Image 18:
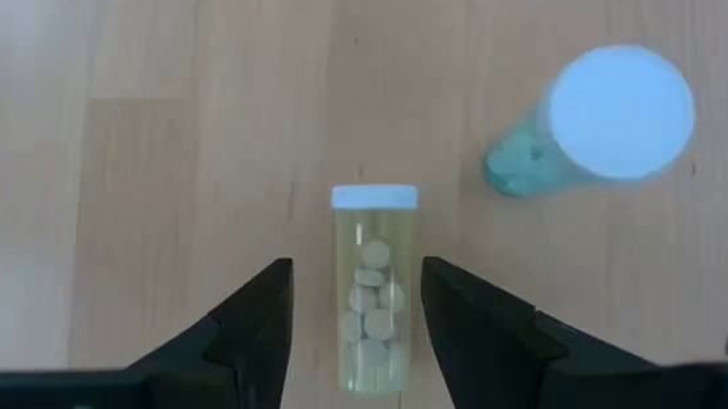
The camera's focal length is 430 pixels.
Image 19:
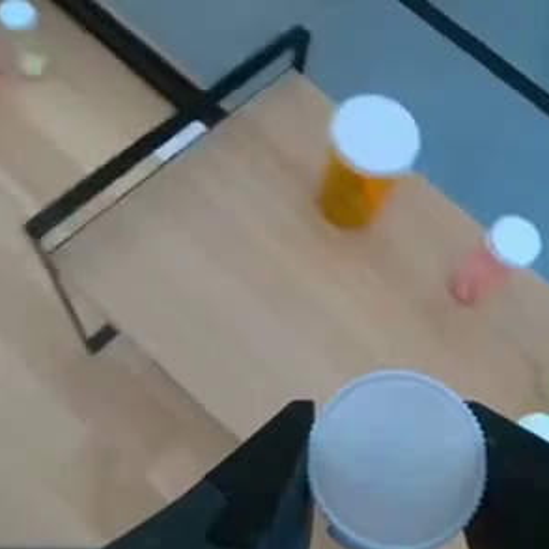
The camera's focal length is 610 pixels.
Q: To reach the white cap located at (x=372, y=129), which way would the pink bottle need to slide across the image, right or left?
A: left
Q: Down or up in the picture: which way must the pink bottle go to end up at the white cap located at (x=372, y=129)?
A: up
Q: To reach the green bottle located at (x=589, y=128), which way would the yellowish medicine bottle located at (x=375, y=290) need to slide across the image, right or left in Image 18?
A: right
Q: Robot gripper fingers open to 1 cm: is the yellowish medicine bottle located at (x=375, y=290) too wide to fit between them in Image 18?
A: yep
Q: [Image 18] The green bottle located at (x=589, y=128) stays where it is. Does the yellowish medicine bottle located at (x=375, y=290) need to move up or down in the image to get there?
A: up
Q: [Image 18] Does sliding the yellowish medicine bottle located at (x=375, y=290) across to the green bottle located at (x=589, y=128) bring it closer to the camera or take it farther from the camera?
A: closer
